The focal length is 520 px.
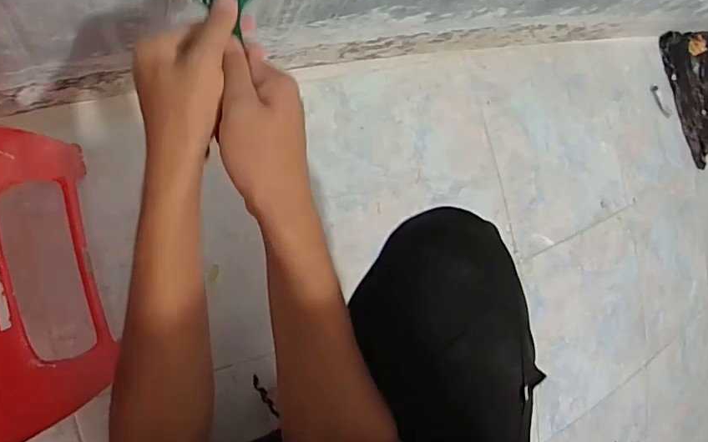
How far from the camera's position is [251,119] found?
12.98 inches

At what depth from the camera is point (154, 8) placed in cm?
45.4

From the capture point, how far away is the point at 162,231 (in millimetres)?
337

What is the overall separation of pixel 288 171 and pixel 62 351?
50.0 centimetres

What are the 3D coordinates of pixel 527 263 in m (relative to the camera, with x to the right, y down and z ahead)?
(0.334, 0.087, 0.942)

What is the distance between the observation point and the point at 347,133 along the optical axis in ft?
2.656

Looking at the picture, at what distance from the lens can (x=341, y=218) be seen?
0.797 meters

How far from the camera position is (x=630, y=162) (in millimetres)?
1108

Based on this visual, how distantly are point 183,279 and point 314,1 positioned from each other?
35.9cm

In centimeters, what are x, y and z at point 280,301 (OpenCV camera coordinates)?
(-5.3, 6.0, 37.6)

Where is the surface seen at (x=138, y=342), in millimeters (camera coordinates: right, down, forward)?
(-149, 91, 339)

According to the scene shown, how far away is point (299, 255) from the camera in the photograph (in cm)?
35.5

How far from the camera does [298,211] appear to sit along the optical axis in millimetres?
350

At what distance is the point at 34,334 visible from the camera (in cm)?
59.3
